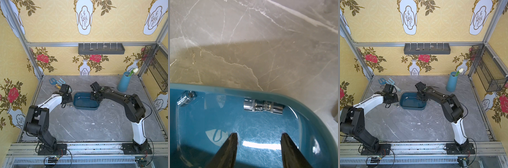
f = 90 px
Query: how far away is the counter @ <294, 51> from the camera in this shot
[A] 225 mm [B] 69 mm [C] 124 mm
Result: C
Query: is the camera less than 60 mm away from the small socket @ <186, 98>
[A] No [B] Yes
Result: A
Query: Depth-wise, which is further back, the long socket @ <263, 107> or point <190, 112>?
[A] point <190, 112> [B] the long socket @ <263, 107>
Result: A
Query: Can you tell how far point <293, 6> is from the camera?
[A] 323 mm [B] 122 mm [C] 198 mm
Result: B
